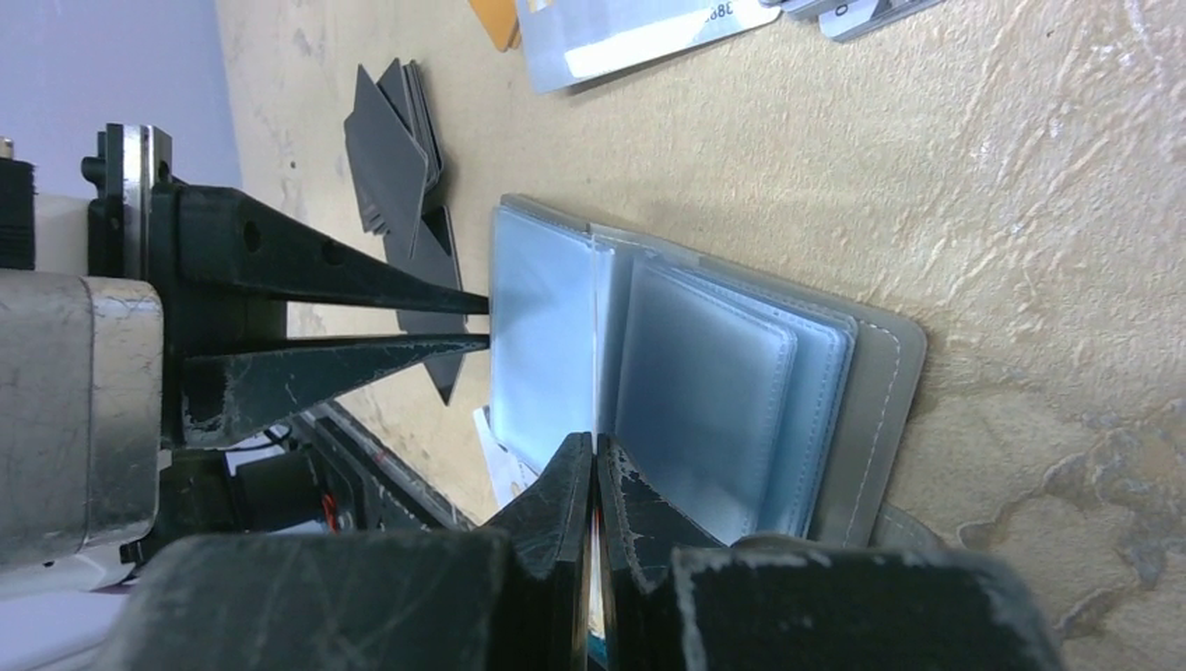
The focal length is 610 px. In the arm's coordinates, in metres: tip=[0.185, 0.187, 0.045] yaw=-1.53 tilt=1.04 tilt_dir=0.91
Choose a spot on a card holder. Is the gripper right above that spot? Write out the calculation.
Card holder: at (709, 343)
Where the gripper would land: (681, 426)
Gap right in the picture ≈ 0.010 m
Gap up in the picture ≈ 0.025 m
Picture right, in the arm's axes = (cos(yaw), sin(yaw)) = (cos(-1.53), sin(-1.53)) = (0.041, -0.999)
Picture up, in the arm's axes = (-sin(yaw), cos(yaw)) = (0.999, 0.041)
Move = gap right × picture right + gap up × picture up = 0.010 × (0.041, -0.999) + 0.025 × (0.999, 0.041) = (0.025, -0.009) m
Goal = tip + move = (0.185, 0.187) + (0.025, -0.009) = (0.210, 0.178) m
Length of the move = √(0.025² + (-0.009)²) = 0.027 m
Lined up (within 0.02 m)? 0.027 ≥ 0.02, so no
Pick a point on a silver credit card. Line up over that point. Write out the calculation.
Silver credit card: at (590, 38)
Where the gripper would land: (681, 426)
Gap right in the picture ≈ -0.036 m
Gap up in the picture ≈ 0.104 m
Picture right, in the arm's axes = (cos(yaw), sin(yaw)) = (cos(-1.53), sin(-1.53)) = (0.041, -0.999)
Picture up, in the arm's axes = (-sin(yaw), cos(yaw)) = (0.999, 0.041)
Move = gap right × picture right + gap up × picture up = -0.036 × (0.041, -0.999) + 0.104 × (0.999, 0.041) = (0.102, 0.040) m
Goal = tip + move = (0.185, 0.187) + (0.102, 0.040) = (0.287, 0.227) m
Length of the move = √(0.102² + 0.040²) = 0.110 m
Already lined up (within 0.02 m)? 0.110 ≥ 0.02, so no
